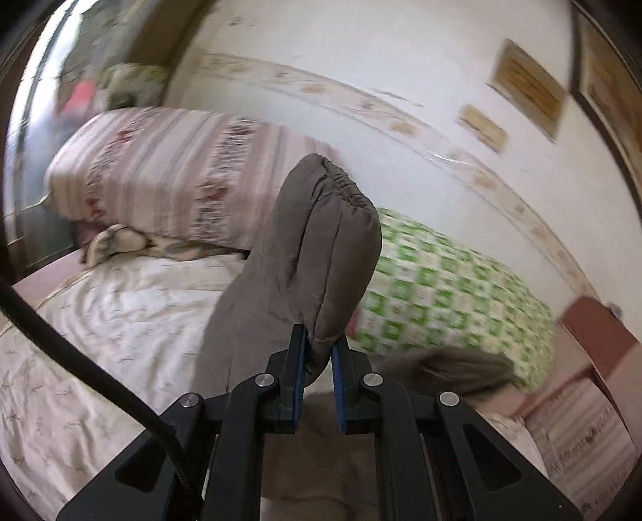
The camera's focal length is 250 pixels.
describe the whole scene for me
a wide-angle, tilted view looks over a bed with a pale patterned sheet, a striped floral pillow and a green and white checked pillow. a black gripper at the bottom has a grey-brown padded cloth sticking up between its jaws. behind the bed is a pale wall with a decorative border and some framed pictures, and there's a bright window at the upper left.
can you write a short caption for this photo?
a gripper holds up a piece of grey-brown quilted fabric over a bed with patterned pillows.
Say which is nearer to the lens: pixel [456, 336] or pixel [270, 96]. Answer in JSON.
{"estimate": "pixel [456, 336]"}
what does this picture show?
it shows a black two-jawed gripper with a bunched grey-brown padded cloth, in front of a bed with a pink striped pillow and a green and white checked one.
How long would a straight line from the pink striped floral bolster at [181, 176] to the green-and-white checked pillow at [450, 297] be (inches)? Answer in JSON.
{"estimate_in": 22.8}
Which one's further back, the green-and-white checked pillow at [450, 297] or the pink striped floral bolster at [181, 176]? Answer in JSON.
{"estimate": "green-and-white checked pillow"}
